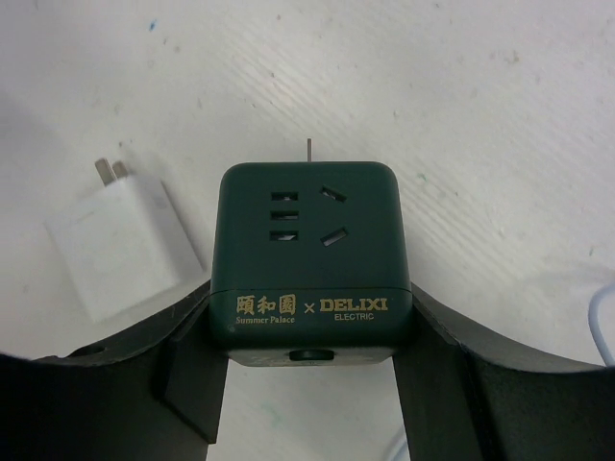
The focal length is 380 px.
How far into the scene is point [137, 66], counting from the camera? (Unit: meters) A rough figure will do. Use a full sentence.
Measured from the camera, point [137, 66] is 0.20 m away.
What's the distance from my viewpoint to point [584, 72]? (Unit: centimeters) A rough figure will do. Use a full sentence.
The distance between the lens and point [584, 72] is 17 cm.
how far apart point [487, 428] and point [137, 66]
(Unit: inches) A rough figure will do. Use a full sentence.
The distance of point [487, 428] from point [137, 66] is about 9 in.
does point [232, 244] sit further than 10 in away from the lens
No.
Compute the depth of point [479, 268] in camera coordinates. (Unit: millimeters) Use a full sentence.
Relative to the camera, point [479, 268] sits at a depth of 184 mm.
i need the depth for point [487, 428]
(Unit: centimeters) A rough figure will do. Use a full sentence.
Point [487, 428] is at a depth of 7 cm.
